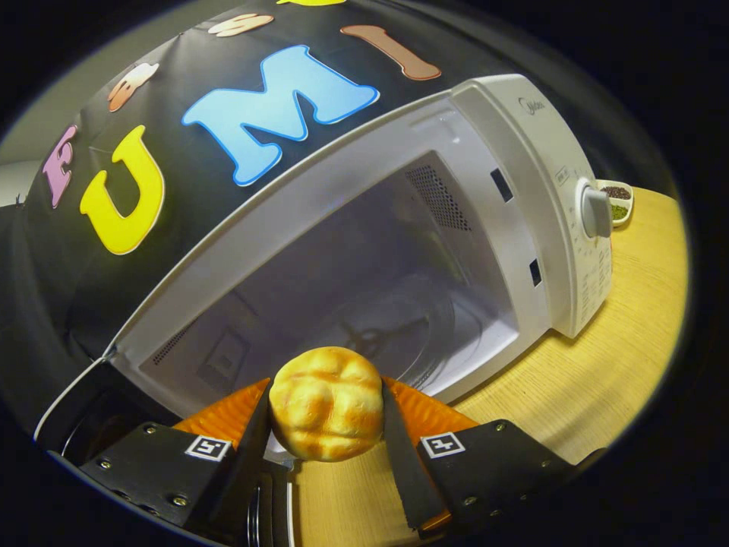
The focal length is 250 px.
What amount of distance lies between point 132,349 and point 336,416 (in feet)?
0.500

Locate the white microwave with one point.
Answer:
[516, 151]

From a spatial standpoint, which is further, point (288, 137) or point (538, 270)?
point (288, 137)

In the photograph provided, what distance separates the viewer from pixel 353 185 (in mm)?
114

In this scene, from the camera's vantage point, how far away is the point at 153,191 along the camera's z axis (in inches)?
14.41

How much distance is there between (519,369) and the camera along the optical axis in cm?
18.2

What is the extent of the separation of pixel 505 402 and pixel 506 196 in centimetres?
18.5

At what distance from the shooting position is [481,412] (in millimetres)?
166

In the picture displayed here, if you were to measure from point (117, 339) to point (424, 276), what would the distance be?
0.355m

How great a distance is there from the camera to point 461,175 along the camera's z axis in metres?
0.129

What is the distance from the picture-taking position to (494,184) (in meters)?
0.134

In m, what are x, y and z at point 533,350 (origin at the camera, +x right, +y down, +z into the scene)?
(0.168, 0.081, 0.188)

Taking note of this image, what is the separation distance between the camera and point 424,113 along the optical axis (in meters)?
0.108

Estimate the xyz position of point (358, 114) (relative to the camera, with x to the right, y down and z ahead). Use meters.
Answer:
(0.004, -0.358, 0.393)

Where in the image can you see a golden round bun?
(325, 403)

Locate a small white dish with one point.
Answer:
(618, 202)

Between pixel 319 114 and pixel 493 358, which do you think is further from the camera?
pixel 319 114

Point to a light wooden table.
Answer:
(608, 364)

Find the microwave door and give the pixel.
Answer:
(83, 410)

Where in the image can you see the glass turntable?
(410,335)

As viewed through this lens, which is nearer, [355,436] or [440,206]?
[355,436]

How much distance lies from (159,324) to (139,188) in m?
0.516

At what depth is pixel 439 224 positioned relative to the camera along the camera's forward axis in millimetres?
210
